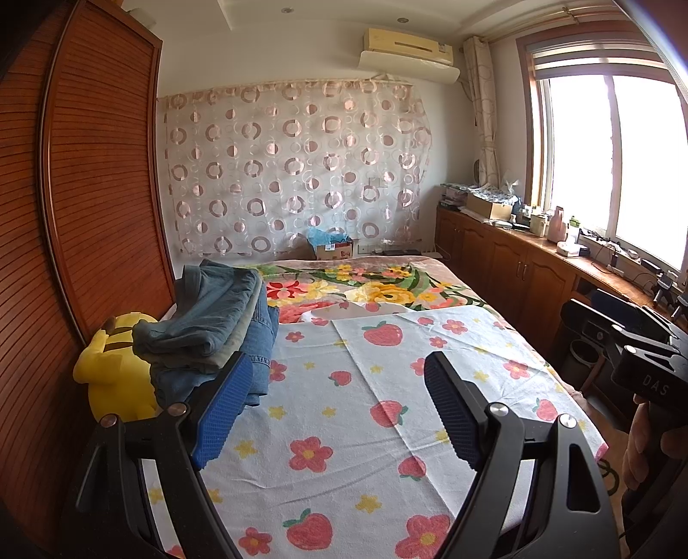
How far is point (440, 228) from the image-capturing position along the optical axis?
2.24m

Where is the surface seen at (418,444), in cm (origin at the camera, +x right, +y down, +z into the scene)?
(10.2, 19.4, 28.8)

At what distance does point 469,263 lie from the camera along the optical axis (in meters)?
1.91

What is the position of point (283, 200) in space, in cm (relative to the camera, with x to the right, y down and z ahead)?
(-43.3, -72.5, 201.7)

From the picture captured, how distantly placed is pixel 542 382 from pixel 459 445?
43.5cm

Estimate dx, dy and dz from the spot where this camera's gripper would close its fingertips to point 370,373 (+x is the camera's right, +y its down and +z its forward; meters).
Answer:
(0.053, 0.098, 0.282)

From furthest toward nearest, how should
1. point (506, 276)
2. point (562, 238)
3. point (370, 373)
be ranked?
point (506, 276) → point (562, 238) → point (370, 373)

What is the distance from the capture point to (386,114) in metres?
1.81

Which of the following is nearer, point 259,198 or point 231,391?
point 231,391

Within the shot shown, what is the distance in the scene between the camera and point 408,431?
0.31 metres

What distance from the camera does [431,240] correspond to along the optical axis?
236.8 centimetres

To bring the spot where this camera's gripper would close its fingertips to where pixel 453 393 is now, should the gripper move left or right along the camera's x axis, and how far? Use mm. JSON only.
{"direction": "right", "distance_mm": 40}

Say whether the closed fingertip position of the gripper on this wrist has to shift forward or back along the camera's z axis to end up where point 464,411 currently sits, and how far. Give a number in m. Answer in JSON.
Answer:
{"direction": "back", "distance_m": 0.058}

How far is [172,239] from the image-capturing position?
6.502 ft

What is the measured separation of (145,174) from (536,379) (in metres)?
1.51

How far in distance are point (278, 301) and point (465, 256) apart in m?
1.53

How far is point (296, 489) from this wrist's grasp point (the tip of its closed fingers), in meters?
0.22

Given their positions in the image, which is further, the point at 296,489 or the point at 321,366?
the point at 321,366

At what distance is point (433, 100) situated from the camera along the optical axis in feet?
5.87

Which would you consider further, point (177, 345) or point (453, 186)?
point (453, 186)

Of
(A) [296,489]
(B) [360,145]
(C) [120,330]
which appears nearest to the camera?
(A) [296,489]

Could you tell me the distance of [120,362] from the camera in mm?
443

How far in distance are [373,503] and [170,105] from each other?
8.579 ft

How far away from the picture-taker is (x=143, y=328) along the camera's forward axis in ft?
0.93

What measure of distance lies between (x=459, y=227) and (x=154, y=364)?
2181 millimetres

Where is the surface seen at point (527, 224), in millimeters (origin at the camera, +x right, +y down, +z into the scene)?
(1393, -492, 1558)
